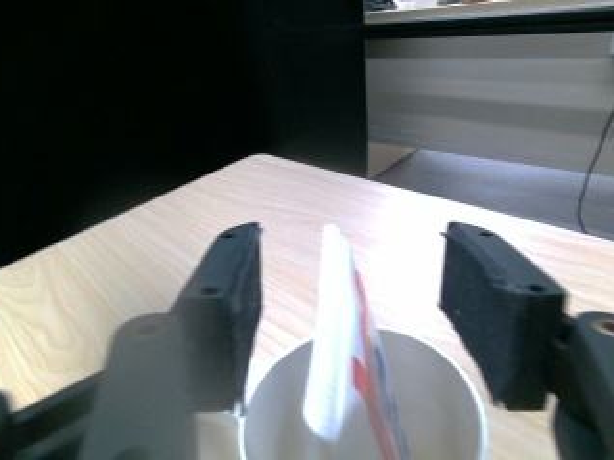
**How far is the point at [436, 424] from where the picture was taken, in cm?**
about 15.7 cm

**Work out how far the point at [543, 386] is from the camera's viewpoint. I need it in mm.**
about 73 mm

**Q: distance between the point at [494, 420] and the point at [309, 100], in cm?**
about 121.9 cm

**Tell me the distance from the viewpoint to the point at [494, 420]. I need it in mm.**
about 219 mm

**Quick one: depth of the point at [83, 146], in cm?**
about 104.4 cm

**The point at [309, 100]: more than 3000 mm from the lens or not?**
no

